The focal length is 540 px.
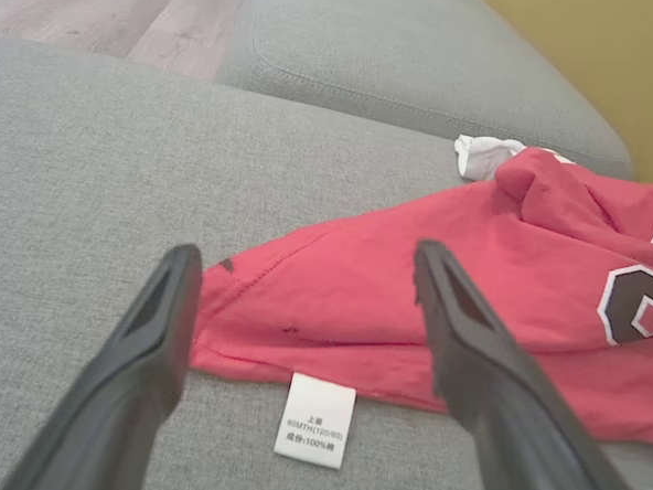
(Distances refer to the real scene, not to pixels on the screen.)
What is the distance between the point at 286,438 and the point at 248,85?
50.2 cm

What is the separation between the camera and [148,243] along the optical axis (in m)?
0.257

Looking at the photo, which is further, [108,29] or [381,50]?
[108,29]

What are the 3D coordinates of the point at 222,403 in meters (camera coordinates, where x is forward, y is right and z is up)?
(0.207, -0.040, -0.060)

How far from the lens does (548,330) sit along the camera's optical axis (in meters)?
0.248

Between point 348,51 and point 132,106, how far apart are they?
0.362 meters

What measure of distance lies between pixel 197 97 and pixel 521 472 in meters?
0.391

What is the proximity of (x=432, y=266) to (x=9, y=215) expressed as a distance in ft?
0.746

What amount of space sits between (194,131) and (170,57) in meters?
1.119

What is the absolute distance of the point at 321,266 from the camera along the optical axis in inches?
9.42

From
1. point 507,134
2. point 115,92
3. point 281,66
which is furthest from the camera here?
point 507,134

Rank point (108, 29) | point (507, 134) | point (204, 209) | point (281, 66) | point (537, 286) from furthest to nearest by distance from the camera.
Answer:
point (108, 29)
point (507, 134)
point (281, 66)
point (204, 209)
point (537, 286)

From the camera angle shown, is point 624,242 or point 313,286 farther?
point 624,242

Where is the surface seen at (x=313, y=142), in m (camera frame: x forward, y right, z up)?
(0.389, -0.009, 0.074)

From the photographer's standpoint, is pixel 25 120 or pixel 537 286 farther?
pixel 25 120

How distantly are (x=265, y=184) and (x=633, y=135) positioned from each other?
688 millimetres

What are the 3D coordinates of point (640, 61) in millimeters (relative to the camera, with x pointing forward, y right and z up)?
(814, 478, 280)

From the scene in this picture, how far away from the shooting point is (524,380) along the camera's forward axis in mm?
73

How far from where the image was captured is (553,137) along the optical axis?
0.678 m

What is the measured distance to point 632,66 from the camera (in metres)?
0.829

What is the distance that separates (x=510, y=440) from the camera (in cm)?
6.9

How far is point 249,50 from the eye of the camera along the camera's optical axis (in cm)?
64.6

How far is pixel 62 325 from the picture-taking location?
0.696 ft
